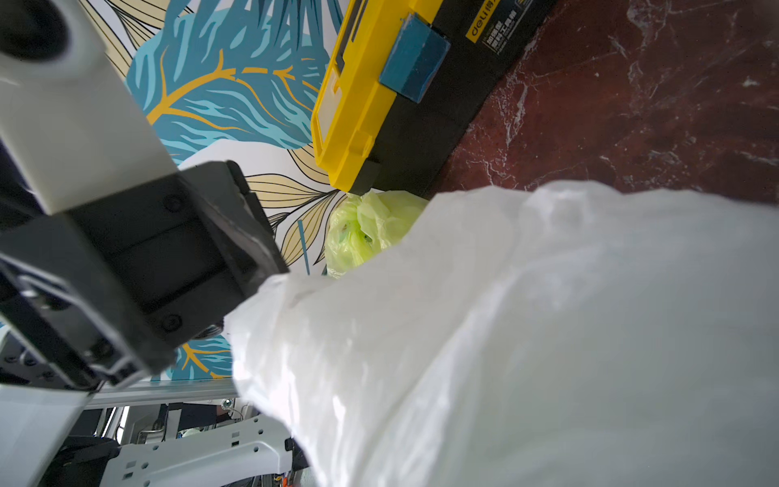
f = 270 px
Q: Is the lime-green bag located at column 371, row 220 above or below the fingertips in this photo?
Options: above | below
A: above
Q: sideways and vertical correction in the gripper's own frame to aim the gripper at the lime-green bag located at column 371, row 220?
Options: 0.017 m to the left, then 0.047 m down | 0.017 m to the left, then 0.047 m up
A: 0.017 m to the left, then 0.047 m down
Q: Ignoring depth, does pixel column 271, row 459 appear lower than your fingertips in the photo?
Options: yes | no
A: yes
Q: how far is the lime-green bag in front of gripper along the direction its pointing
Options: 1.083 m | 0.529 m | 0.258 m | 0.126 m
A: 0.258 m
